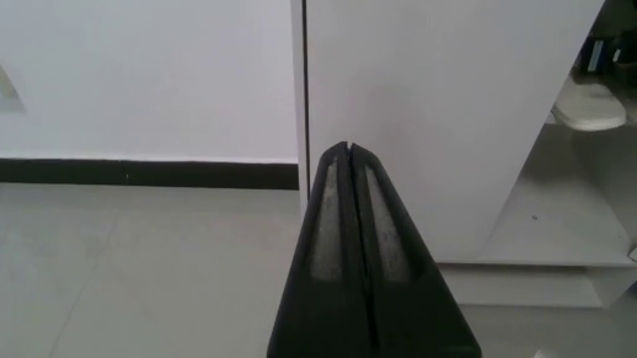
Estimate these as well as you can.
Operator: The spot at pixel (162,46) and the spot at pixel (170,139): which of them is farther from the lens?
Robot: the spot at pixel (170,139)
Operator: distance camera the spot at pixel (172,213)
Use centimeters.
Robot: 66.2 centimetres
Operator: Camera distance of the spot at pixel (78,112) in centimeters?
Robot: 60.6 centimetres
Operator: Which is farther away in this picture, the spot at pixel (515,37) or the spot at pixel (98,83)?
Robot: the spot at pixel (98,83)
